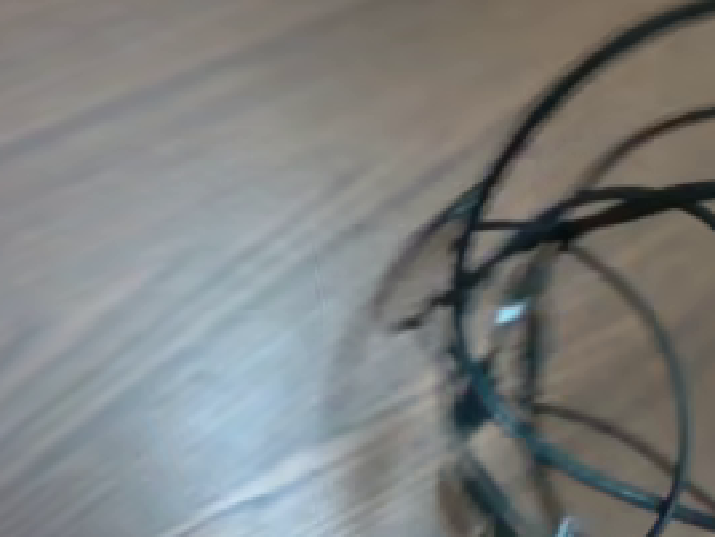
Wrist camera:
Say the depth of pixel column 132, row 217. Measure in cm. 47 centimetres
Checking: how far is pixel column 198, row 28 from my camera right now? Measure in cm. 51 centimetres
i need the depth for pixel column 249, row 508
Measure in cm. 44 centimetres
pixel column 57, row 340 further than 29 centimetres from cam Yes
